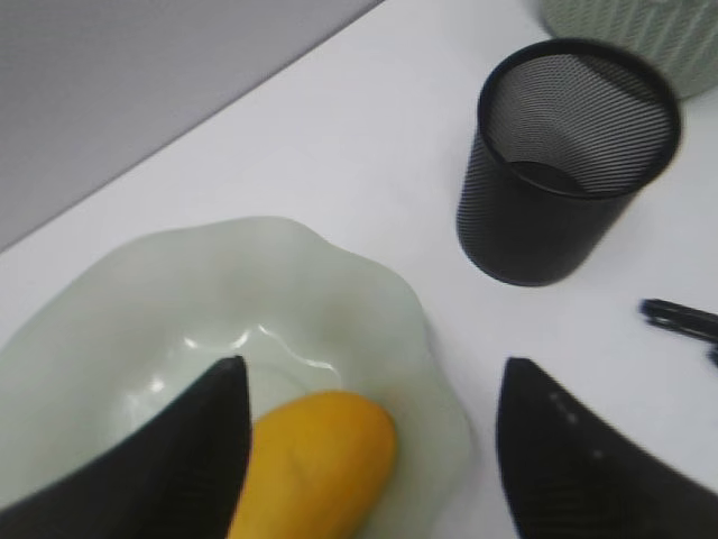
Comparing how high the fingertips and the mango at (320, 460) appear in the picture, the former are higher.
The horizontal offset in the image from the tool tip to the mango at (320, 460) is 1.8 centimetres left.
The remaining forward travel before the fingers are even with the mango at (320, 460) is 7.7 centimetres.
